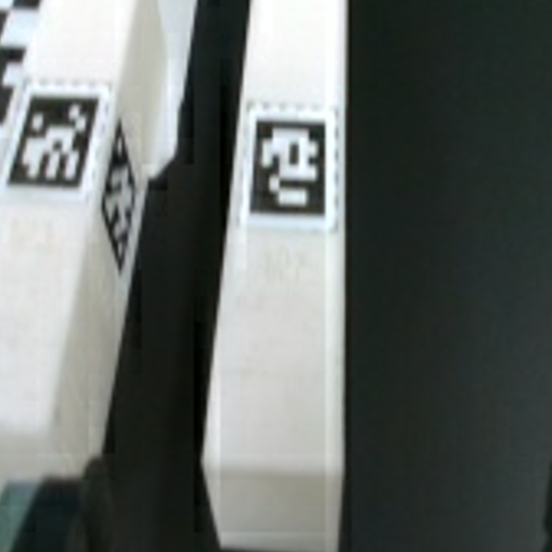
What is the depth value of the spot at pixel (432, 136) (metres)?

~0.183 m

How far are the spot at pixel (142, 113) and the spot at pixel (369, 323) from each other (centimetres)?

~8.4 cm

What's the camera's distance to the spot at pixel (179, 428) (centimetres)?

~15.1 cm

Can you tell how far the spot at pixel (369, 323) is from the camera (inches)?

~6.3 in

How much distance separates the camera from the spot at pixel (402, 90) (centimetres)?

~19.1 cm

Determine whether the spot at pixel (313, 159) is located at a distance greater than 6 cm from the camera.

yes

